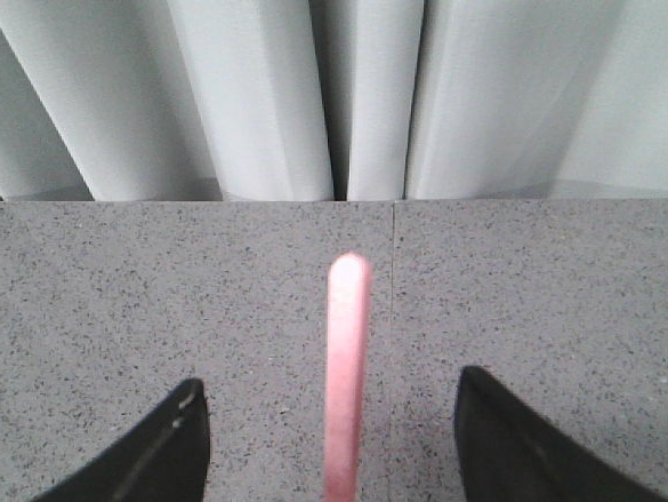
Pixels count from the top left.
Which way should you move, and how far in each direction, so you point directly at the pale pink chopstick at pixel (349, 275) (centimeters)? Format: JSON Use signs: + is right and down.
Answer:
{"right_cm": 0.2, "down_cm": -2.8}
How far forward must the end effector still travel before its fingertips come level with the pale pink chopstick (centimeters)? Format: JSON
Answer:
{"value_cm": 0.8}
